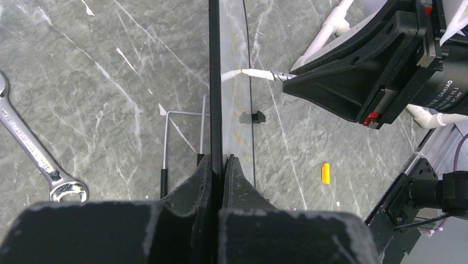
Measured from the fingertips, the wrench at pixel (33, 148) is 30.7 cm away.
